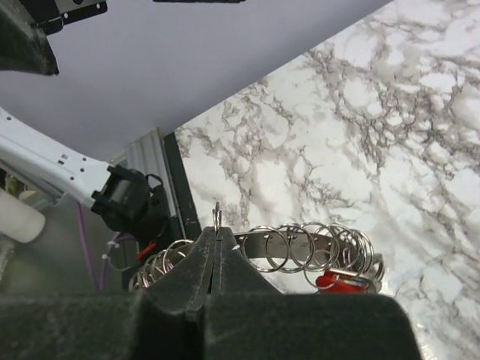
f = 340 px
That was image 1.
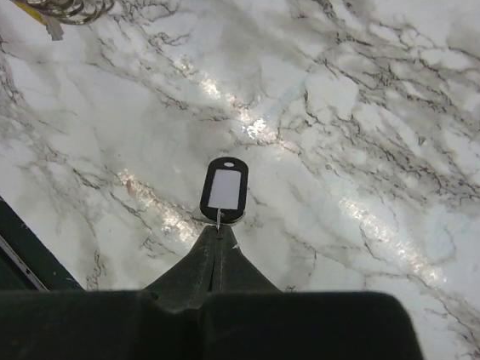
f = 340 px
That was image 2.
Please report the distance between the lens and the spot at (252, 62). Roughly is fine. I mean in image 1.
759mm

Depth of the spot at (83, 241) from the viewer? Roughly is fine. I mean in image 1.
621mm

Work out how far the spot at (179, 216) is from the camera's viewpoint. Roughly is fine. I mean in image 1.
611mm

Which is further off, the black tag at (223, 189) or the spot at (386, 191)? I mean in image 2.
the spot at (386, 191)

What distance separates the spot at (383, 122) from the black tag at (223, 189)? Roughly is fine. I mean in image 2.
154mm

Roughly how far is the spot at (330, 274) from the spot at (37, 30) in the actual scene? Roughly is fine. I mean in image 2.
328mm

